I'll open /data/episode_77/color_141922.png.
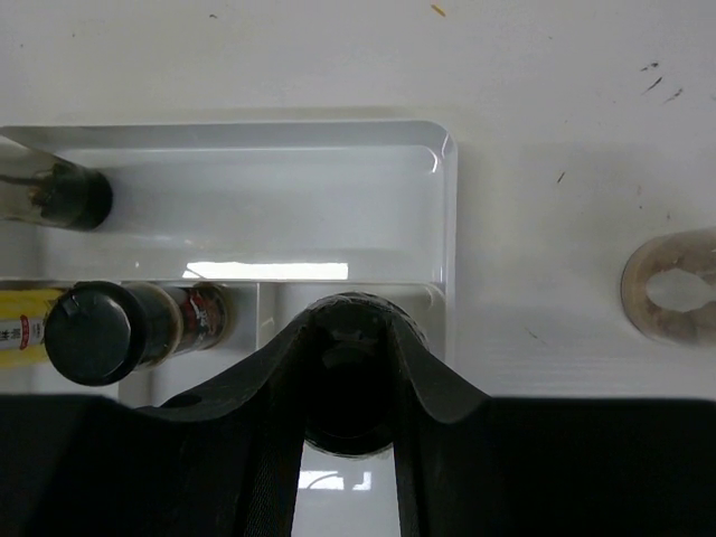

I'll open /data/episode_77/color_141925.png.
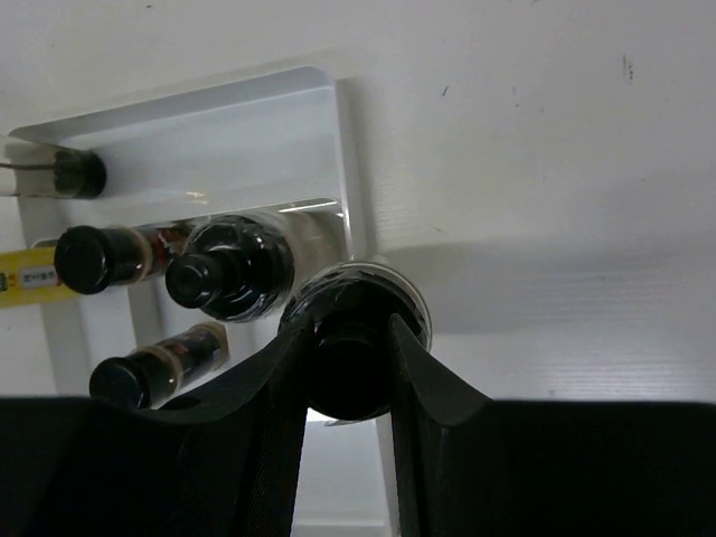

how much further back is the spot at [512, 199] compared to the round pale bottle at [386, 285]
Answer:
About 135 millimeters.
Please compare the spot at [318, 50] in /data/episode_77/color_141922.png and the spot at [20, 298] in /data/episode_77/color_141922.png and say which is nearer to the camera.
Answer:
The spot at [20, 298] in /data/episode_77/color_141922.png is in front.
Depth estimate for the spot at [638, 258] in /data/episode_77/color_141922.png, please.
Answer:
Close to 250 millimeters.
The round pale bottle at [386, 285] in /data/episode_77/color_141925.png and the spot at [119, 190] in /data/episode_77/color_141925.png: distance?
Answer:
About 298 millimeters, straight-line.
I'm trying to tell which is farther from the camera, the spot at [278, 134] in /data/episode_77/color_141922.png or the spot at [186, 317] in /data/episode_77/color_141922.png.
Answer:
The spot at [278, 134] in /data/episode_77/color_141922.png is more distant.
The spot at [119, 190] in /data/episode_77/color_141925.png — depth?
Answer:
The camera is 365 millimeters from the spot at [119, 190] in /data/episode_77/color_141925.png.
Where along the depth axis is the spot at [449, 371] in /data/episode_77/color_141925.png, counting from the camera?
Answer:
Its depth is about 94 millimeters.
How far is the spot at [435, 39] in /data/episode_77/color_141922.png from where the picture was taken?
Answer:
Looks like 275 millimeters.
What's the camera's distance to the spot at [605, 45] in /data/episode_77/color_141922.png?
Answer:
Close to 268 millimeters.
